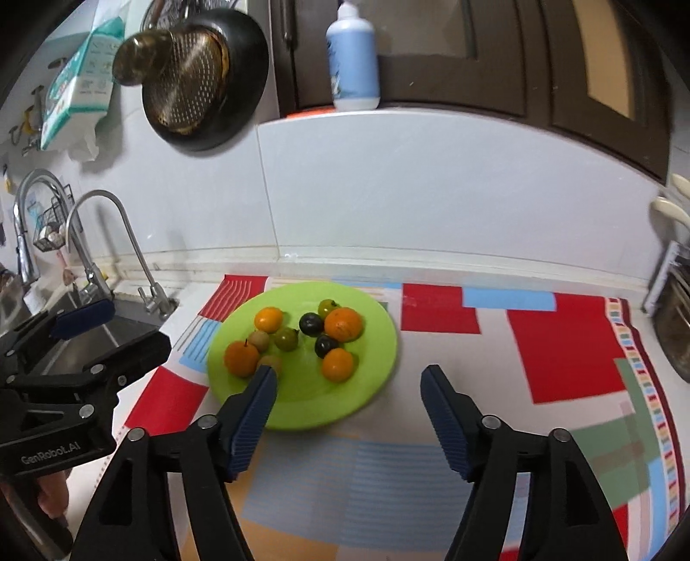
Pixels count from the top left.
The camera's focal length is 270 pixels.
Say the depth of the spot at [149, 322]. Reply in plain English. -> The spot at [149, 322] sits 38.2 cm from the camera.
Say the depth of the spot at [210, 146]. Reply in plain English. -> The spot at [210, 146] sits 28.9 cm from the camera.
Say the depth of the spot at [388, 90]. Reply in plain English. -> The spot at [388, 90] sits 27.7 cm from the camera.
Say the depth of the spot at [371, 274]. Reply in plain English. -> The spot at [371, 274] sits 36.7 cm from the camera.
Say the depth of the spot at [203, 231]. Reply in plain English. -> The spot at [203, 231] sits 39.3 cm from the camera.
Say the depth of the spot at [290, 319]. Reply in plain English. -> The spot at [290, 319] sits 33.4 cm from the camera.
